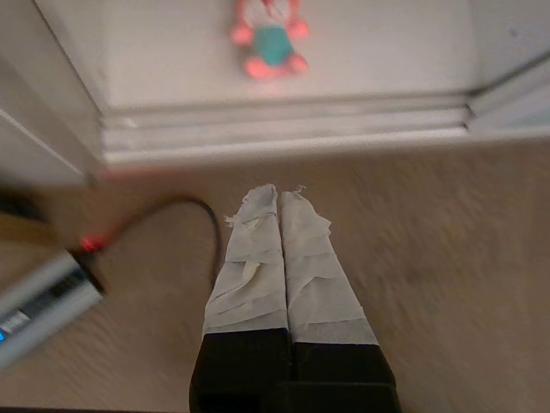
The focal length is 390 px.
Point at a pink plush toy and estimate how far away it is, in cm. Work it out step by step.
Pixel: (269, 24)
Opposite edges: (231, 37), (300, 37)
Size in the image = 300 - 231 = 69 px
Real size ≈ 13.6 cm
Depth = focal length · real size / size in the image = 390 · 13.6 / 69 = 76.9 cm
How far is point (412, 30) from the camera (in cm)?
83.9
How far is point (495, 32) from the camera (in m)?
0.797
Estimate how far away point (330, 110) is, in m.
0.800
